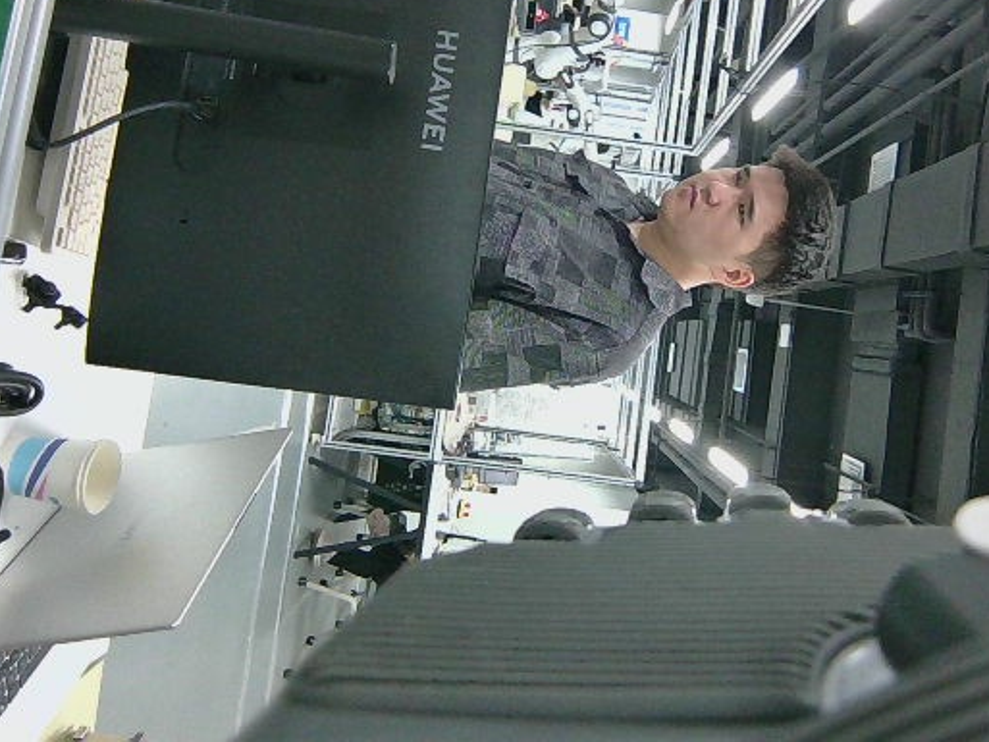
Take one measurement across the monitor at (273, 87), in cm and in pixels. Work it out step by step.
Real size ≈ 32.1 cm
Edge pixels: (127, 67), (494, 118)
Size in the image = sqrt((494 - 127)^2 + (118 - 67)^2) = 371 px
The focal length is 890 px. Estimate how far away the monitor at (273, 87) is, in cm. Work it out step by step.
Distance = focal length * real size / size in the image = 890 * 32.1 / 371 = 77.0 cm
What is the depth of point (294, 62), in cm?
71.3
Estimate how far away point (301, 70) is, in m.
0.722
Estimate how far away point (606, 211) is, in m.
1.327
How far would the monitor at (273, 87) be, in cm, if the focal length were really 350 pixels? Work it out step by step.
Distance = focal length * real size / size in the image = 350 * 32.1 / 371 = 30.3 cm
